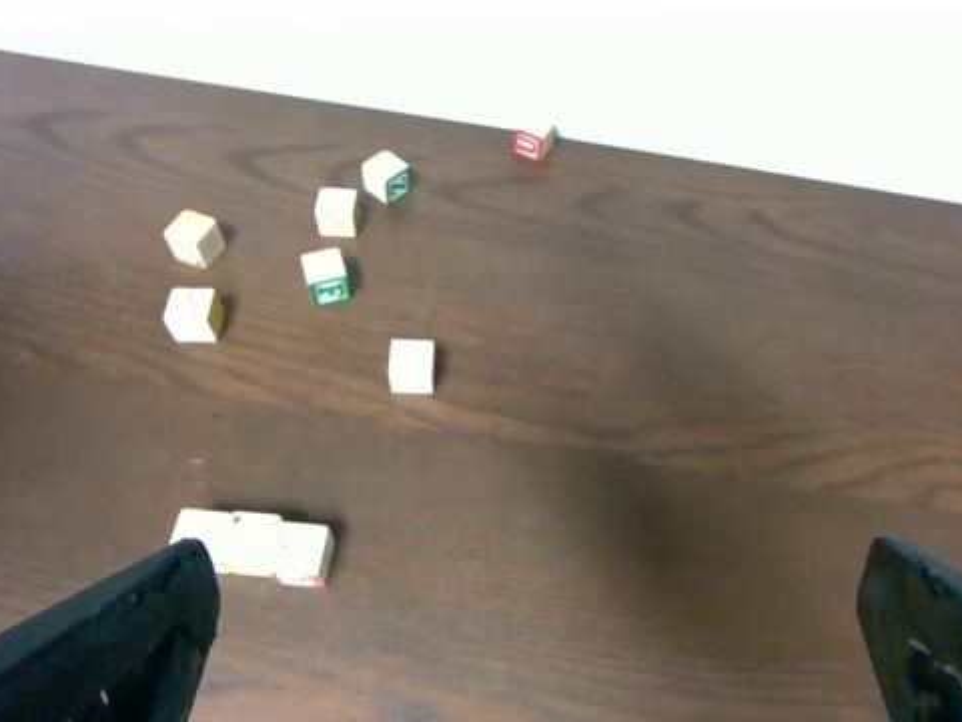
Placing a thin print of this photo face up on a lightbox and looking down, which side would the whitish block at (x=193, y=233) appear on: left or right?
[1] left [2] right
Answer:
1
From the camera's own point of view, is the whitish block at (x=193, y=233) toward its right or left?
[1] left [2] right
Answer:
1
